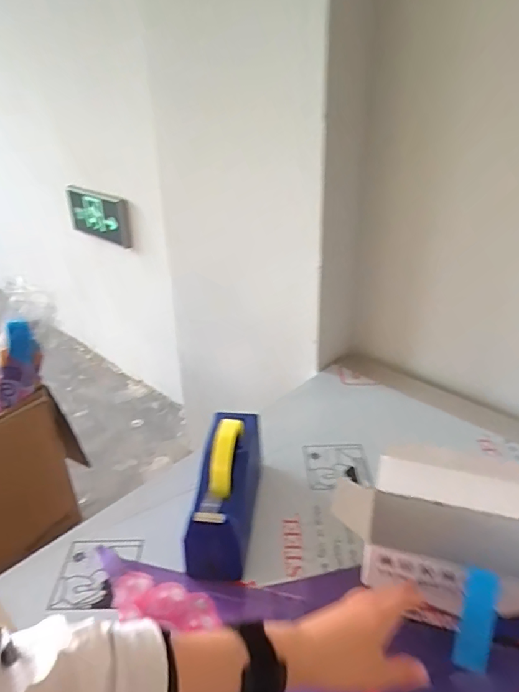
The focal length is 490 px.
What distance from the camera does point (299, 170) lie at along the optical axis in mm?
1251

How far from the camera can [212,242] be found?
1.49 metres

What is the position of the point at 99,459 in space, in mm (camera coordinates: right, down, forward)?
(-454, 323, 1391)

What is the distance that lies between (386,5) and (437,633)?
903 mm

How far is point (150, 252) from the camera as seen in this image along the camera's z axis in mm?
1481

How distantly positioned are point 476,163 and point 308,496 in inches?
31.45

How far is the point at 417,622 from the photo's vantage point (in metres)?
0.51

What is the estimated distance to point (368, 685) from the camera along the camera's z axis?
1.238 ft

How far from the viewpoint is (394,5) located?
805 mm

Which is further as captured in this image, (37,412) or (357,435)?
(37,412)

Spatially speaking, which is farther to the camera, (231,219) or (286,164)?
(231,219)

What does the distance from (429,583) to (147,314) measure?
1.46 metres

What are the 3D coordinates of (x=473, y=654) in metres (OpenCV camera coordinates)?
(0.184, 0.266, 0.420)

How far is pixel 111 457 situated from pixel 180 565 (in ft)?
2.87

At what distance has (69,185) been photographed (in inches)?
58.14

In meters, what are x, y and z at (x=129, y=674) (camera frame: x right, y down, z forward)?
(-0.080, 0.203, 0.302)

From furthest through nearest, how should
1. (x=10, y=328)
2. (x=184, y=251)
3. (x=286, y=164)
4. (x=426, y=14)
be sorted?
(x=184, y=251) → (x=286, y=164) → (x=10, y=328) → (x=426, y=14)

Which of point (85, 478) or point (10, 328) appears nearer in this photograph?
point (10, 328)

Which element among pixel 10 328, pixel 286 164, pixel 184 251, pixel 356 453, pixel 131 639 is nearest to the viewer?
pixel 131 639

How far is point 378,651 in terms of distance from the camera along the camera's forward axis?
38.8 cm

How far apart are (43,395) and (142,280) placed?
666 mm

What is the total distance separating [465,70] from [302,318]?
1027mm

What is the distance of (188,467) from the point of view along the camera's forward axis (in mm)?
712
